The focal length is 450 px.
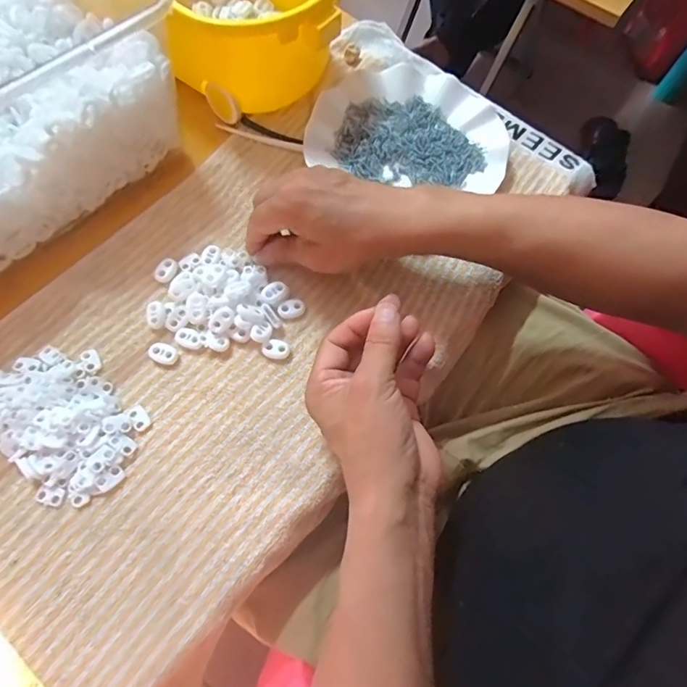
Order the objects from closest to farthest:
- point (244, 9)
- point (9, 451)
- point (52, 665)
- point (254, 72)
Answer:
1. point (52, 665)
2. point (9, 451)
3. point (254, 72)
4. point (244, 9)

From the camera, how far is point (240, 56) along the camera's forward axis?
37.8cm

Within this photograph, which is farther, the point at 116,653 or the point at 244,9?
the point at 244,9

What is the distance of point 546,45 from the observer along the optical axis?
4.012 feet

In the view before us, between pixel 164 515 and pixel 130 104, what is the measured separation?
0.990 ft

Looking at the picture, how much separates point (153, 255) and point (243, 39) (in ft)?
0.620

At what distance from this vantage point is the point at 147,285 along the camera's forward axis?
0.376 meters

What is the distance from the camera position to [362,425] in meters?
0.264

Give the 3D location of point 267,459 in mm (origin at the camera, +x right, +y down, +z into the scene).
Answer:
(-56, 84, 331)

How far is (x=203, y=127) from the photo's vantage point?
0.486 meters

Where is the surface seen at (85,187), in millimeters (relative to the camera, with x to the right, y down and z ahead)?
(-208, -126, 366)

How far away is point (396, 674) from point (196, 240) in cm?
34.2

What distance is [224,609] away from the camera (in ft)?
0.968

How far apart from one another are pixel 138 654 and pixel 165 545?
0.063 meters

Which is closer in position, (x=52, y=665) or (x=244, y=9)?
(x=52, y=665)

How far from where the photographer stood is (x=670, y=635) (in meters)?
0.221

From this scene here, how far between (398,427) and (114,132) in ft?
1.010

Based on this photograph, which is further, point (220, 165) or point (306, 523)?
point (220, 165)

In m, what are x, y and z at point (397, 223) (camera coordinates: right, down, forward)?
(0.038, -0.085, 0.321)

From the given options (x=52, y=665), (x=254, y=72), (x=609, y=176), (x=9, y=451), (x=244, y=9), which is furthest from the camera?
(x=609, y=176)

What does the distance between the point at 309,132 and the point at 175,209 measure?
141 mm

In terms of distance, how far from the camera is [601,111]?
129.5 centimetres

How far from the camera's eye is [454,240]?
32.4 cm
